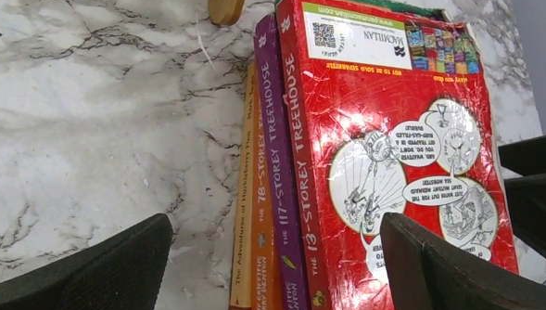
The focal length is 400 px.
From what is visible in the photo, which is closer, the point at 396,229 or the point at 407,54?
the point at 396,229

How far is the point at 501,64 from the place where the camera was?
1.847ft

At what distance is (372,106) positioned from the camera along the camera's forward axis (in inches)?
7.86

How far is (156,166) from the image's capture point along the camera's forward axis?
0.796 ft

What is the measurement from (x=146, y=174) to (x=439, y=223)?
0.167 metres

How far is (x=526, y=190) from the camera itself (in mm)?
226

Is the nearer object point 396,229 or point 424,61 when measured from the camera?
point 396,229

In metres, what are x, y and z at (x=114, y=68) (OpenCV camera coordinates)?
(-0.092, -0.050, 0.241)

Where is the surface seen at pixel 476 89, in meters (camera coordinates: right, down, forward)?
(0.124, -0.040, 0.239)

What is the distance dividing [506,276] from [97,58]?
22.9cm

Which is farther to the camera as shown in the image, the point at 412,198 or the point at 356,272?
the point at 412,198

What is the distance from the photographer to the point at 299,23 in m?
0.191

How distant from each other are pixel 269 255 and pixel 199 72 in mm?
129

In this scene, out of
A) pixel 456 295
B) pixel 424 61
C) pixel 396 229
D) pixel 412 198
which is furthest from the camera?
pixel 424 61

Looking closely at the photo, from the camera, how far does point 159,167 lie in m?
0.244

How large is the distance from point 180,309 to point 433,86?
194 mm

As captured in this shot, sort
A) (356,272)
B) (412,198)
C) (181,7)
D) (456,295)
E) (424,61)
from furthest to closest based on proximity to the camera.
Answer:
(181,7) > (424,61) > (412,198) > (356,272) > (456,295)

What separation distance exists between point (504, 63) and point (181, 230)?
541 mm

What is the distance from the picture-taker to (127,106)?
240 millimetres

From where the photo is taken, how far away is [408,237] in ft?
0.382

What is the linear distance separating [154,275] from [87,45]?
0.158 meters

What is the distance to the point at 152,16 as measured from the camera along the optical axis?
0.261m

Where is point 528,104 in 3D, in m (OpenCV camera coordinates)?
(0.394, -0.078, 0.596)
